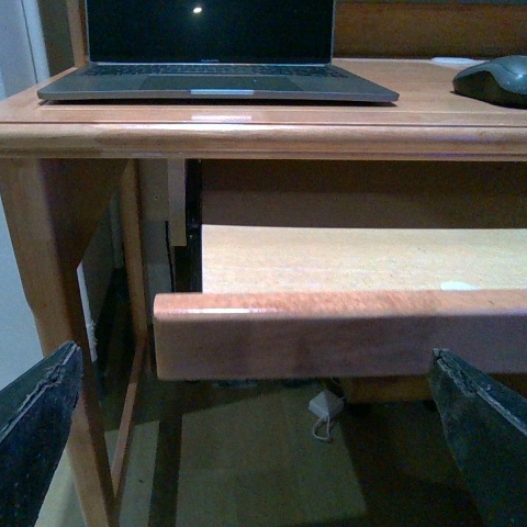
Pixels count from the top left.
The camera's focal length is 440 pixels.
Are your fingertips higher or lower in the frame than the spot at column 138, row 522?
higher

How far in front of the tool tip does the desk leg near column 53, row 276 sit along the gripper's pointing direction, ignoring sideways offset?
23.6 centimeters

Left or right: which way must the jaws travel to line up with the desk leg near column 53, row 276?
left

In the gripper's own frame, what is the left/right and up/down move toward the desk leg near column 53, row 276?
left: 14.4 centimeters / down: 11.7 centimeters

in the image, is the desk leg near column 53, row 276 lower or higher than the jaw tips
higher

